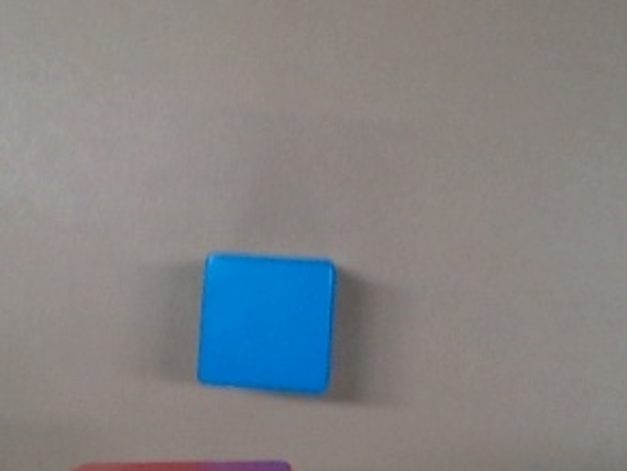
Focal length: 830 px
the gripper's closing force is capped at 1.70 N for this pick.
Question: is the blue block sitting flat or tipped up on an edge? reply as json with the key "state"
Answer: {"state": "flat"}

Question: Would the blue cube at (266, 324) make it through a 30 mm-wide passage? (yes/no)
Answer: no

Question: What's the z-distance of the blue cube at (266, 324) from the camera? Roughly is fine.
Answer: roughly 299 mm

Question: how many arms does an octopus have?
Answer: an octopus has eight arms.

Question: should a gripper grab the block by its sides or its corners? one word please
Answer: sides

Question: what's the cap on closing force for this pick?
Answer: the closing force is capped at 1.70 N.

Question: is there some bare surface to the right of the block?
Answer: yes, plenty of it

